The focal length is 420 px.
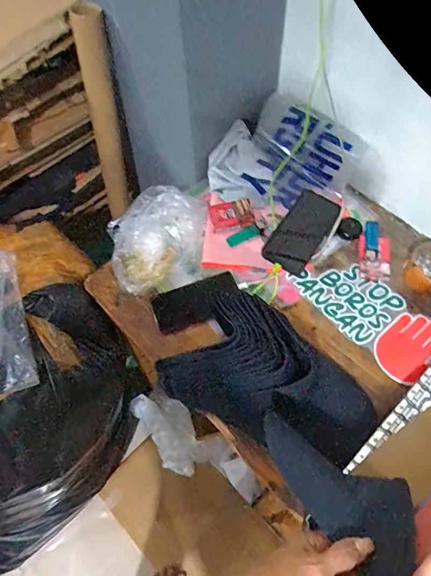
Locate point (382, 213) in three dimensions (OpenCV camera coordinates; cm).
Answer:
(34.1, -15.0, 84.9)

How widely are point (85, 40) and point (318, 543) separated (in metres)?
0.930

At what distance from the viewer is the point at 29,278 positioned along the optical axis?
0.709m

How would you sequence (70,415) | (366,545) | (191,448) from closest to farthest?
(366,545) < (70,415) < (191,448)

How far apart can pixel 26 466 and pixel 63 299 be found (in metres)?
0.310

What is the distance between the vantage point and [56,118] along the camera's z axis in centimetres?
106.6

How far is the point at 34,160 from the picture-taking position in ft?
3.515

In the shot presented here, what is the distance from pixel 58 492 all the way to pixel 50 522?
28.3cm

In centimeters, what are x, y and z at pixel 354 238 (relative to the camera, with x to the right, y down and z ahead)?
(27.0, -9.5, 80.9)

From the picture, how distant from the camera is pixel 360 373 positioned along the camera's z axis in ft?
2.228

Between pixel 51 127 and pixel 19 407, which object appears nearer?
pixel 19 407

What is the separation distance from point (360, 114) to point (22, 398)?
2.531 feet

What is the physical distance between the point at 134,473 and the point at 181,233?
2.724 ft

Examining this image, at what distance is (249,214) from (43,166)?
637mm

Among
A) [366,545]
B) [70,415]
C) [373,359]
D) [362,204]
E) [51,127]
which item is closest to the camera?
[366,545]

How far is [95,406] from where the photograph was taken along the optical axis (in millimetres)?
789

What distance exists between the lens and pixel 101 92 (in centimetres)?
99.7

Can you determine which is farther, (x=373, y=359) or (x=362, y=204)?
(x=362, y=204)

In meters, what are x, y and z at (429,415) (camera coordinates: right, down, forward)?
(0.302, 0.180, 0.591)

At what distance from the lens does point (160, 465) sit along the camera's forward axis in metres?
1.261

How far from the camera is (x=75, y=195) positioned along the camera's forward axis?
121.5cm

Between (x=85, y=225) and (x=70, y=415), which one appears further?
(x=85, y=225)

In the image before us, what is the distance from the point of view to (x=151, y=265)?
73.9 centimetres
